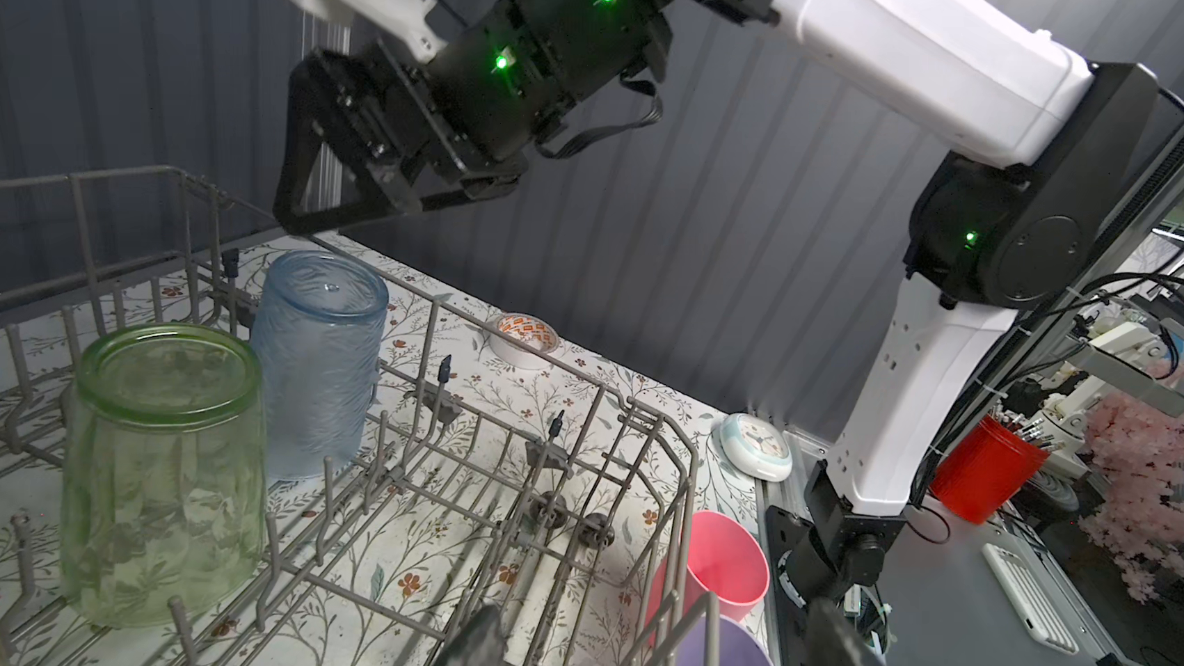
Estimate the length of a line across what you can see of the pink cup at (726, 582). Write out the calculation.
Physical size ≈ 8.0 cm
Opposite edges: (723, 616), (734, 520)
Apparent size = √((734 − 723)² + (616 − 520)²) = 97 px
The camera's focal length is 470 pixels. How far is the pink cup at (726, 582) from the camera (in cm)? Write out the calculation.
Depth = focal length × physical size ÷ apparent size = 470 × 8.0 ÷ 97 = 38.8 cm
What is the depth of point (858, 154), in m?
0.60
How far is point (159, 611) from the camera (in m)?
0.25
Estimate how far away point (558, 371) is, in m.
0.65
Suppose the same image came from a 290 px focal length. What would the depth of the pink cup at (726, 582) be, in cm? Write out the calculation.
Depth = focal length × physical size ÷ apparent size = 290 × 8.0 ÷ 97 = 23.9 cm
